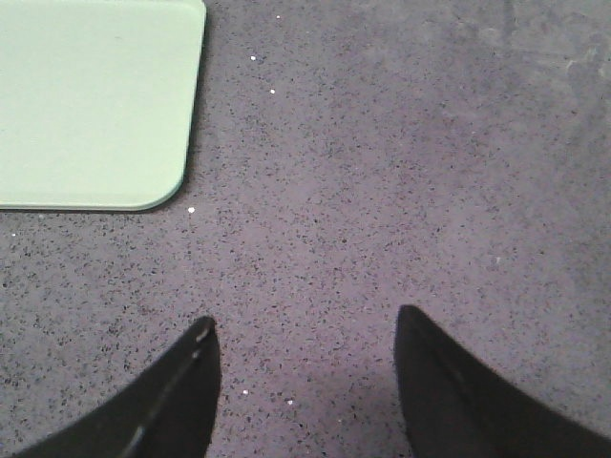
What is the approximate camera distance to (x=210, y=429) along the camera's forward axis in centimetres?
10.3

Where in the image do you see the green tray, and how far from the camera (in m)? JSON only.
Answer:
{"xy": [96, 106], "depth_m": 0.404}

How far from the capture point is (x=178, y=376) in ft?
0.28

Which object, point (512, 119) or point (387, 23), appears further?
point (387, 23)

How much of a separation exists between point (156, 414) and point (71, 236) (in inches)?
11.83

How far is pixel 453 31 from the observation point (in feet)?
1.62

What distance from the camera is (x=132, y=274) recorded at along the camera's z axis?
32.4 centimetres

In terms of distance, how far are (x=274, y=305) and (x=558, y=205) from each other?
24.3 centimetres

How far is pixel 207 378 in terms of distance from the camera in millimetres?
99

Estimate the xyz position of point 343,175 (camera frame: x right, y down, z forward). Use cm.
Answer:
(3.3, -3.5, 38.3)

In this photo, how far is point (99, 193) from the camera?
1.166ft

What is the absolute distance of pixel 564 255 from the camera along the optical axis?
0.35 metres

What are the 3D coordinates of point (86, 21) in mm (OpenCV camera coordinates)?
(-211, -192, 463)

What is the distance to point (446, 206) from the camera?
1.220 feet

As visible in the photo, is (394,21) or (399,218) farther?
(394,21)

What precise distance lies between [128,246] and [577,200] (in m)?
0.35

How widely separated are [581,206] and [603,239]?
3.1 centimetres

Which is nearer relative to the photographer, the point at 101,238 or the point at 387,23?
the point at 101,238
